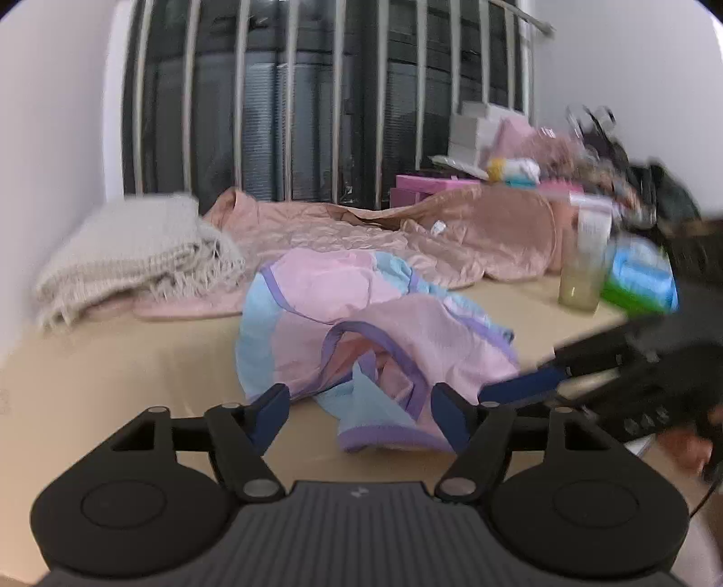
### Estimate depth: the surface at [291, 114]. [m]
Around 0.751 metres.

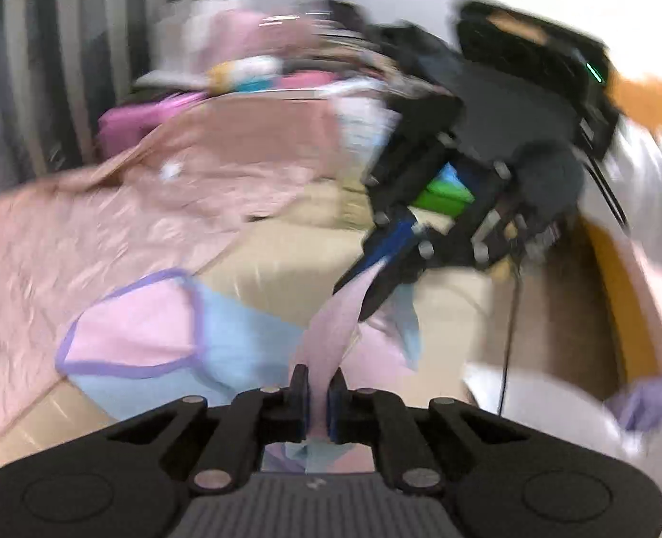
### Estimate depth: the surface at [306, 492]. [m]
Around 0.051 metres.

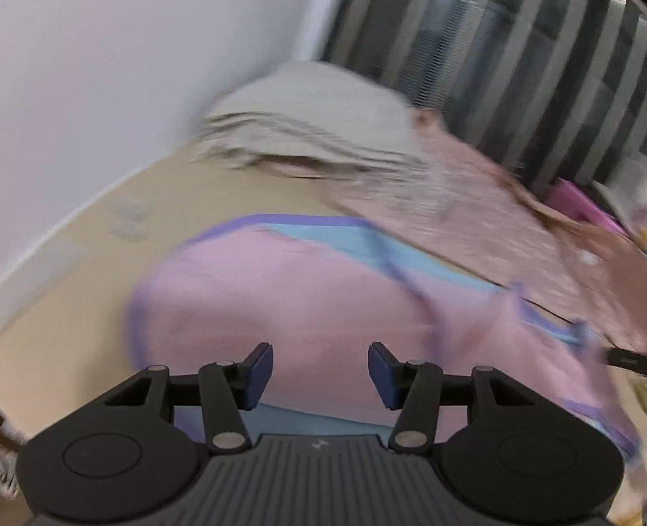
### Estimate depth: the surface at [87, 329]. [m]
Around 0.156 metres.

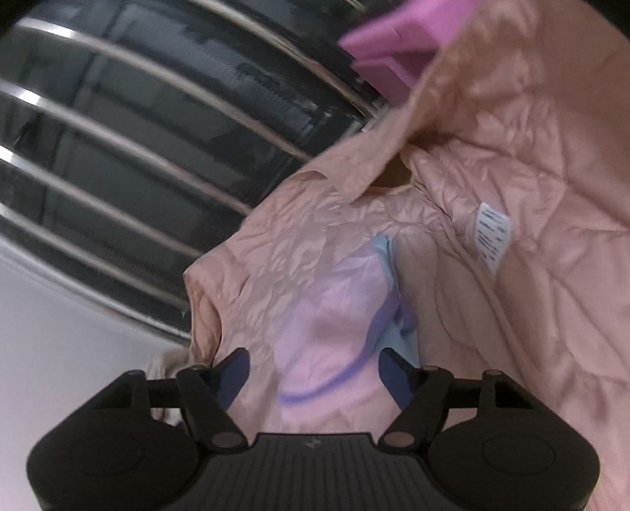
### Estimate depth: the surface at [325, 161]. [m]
Around 0.394 metres.

